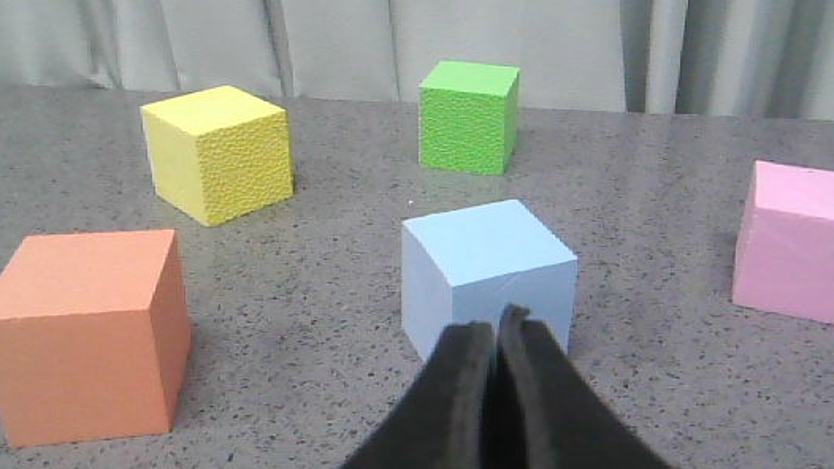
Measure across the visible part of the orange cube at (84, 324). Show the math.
Real size ≈ 8.4 cm
Opposite edges: (79, 233), (92, 437)
Size in pixels = √((92 - 79)² + (437 - 233)²) = 204 px
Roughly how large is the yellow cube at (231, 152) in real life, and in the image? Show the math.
Real size ≈ 8.6 cm
Opposite edges: (151, 169), (289, 141)
Size in pixels = √((289 - 151)² + (169 - 141)²) = 141 px
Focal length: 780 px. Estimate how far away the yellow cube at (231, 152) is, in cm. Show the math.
Depth = focal length × real size / size in pixels = 780 × 8.6 / 141 = 47.6 cm
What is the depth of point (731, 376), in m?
0.363
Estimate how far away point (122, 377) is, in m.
0.301
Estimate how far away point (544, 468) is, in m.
0.077
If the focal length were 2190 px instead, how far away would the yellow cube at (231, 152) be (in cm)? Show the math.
Depth = focal length × real size / size in pixels = 2190 × 8.6 / 141 = 133.6 cm
